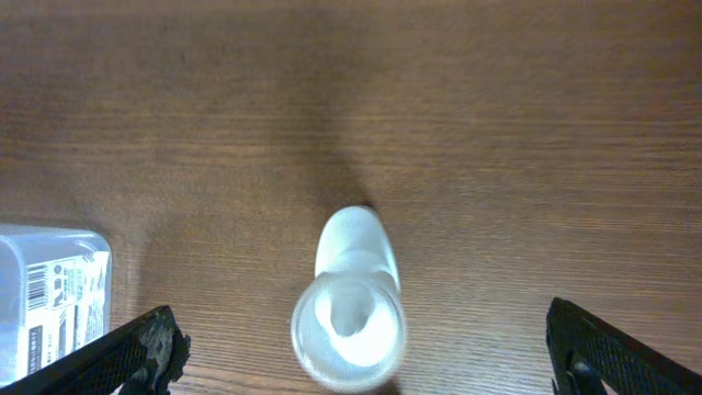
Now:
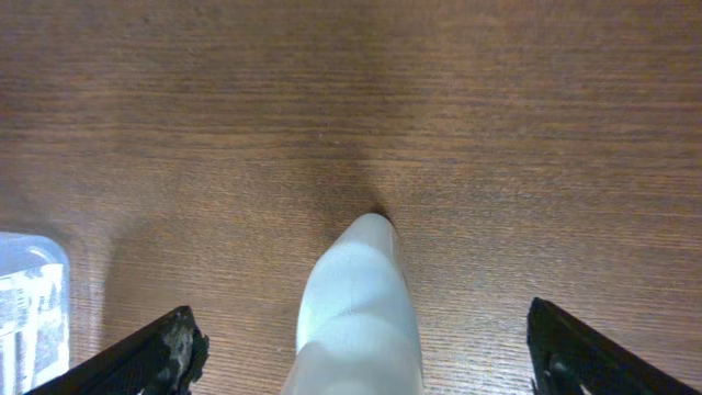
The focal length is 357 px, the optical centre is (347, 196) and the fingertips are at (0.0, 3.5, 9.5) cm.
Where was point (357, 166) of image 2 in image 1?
[350, 169]
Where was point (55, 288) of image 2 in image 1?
[102, 272]
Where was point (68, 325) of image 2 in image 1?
[109, 306]
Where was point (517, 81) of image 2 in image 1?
[470, 105]
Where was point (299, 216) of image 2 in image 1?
[304, 210]
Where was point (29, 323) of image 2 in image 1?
[83, 298]
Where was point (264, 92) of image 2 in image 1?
[276, 113]
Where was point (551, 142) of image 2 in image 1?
[497, 149]
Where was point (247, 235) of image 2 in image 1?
[261, 226]
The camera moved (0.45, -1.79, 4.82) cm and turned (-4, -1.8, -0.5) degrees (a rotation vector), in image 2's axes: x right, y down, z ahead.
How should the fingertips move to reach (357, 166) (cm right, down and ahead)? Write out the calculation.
Same point in image 1: (350, 169)
Lens distortion: small
Without the rotation = (350, 169) rotated by (4, 1.8, 0.5) degrees = (362, 144)
Parallax in y = 144 - 166 = -22 px
Pixels from centre = 144 - 196 = -52 px
Depth = (focal length · move down - pixels from centre · move ahead) / parallax = (357 · (-1.79) - (-52) · 4.82) / (-22) = (-639.03 - (-250.64)) / (-22) = -388.39 / (-22) = 17.7 cm
Right of the camera = (x - centre x) · depth / focal length = (357 - 347) · 17.7 / 357 = 0.5 cm
Down from the camera = (y - centre y) · depth / focal length = (166 - 196) · 17.7 / 357 = -1.5 cm
Offset = (right, down, depth) - fingertips = (0.5, -1.5, 17.7) - (0.0, 3.5, 9.5) = (0.5, -5.0, 8.2) cm
Between the fingers? no
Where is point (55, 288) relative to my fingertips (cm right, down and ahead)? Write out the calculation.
Same point in image 1: (102, 272)
Lens distortion: small
Without the rotation = (102, 272) rotated by (4, 1.8, 0.5) degrees = (120, 243)
Parallax in x = 120 - 55 = 65 px
Pixels from centre = 120 - 347 = -227 px
Depth = (focal length · move right - pixels from centre · move ahead) / parallax = (357 · 0.45 - (-227) · 4.82) / 65 = (160.65 - (-1094.14)) / 65 = 1254.79 / 65 = 19.3 cm
Right of the camera ≈ -16.0 cm
Down from the camera ≈ 5.0 cm
Offset = (right, down, depth) - fingertips = (-16.0, 5.0, 19.3) - (0.0, 3.5, 9.5) = (-16.0, 1.5, 9.8) cm
Between the fingers? no
